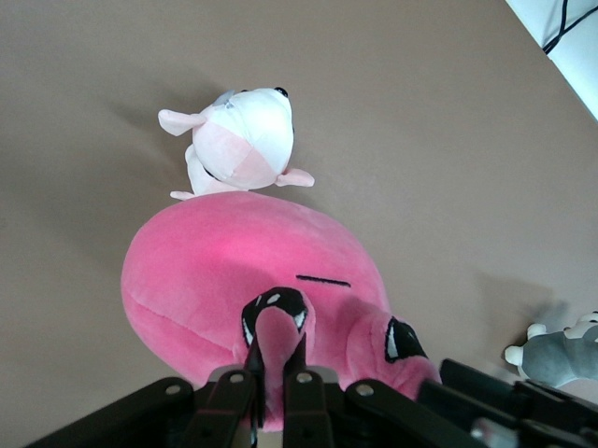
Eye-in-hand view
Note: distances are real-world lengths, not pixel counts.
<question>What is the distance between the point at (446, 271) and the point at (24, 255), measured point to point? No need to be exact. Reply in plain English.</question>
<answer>It's about 65 cm.</answer>
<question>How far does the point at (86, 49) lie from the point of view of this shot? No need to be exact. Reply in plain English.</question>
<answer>Roughly 42 cm from the viewpoint.</answer>
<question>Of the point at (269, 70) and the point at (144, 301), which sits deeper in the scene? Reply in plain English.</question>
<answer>Probably the point at (269, 70).</answer>
